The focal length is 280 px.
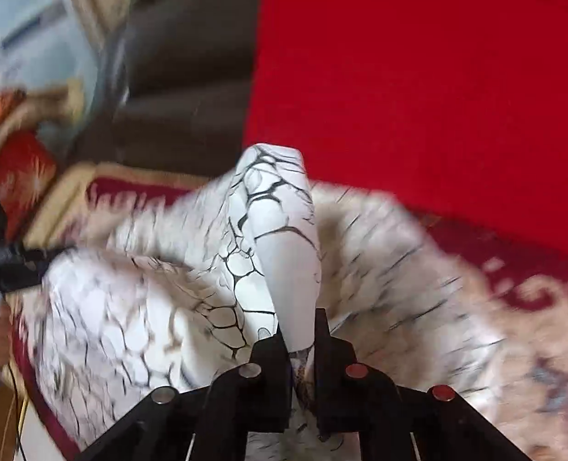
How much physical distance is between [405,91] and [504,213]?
13.7 centimetres

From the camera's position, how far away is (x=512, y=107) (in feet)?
0.536

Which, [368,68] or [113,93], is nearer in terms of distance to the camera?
[368,68]

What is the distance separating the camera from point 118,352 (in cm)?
16.8

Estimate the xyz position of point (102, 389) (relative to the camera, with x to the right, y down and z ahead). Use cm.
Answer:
(-14.0, 11.8, 15.6)

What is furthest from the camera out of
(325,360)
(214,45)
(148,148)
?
(148,148)

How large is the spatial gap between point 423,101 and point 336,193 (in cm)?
11.4

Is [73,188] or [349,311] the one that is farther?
[73,188]

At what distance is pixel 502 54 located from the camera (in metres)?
0.153

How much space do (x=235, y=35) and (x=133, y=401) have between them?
0.397 meters

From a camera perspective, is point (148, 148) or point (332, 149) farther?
point (148, 148)

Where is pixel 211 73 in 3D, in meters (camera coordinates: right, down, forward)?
(-0.104, -0.222, 0.345)

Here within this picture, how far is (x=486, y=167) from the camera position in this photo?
189mm

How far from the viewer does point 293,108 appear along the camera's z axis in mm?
255

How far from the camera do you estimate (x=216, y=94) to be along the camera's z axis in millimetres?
324

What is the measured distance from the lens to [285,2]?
227 mm

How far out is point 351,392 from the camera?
0.070 metres

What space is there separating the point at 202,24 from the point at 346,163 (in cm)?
30.3

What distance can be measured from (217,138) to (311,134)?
0.126m

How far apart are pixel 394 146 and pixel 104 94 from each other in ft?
2.320

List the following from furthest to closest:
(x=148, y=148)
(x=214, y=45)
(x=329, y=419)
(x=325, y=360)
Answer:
1. (x=148, y=148)
2. (x=214, y=45)
3. (x=325, y=360)
4. (x=329, y=419)

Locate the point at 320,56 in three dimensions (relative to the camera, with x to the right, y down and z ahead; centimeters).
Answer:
(3.3, -16.7, 23.1)

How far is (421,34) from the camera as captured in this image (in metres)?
0.185
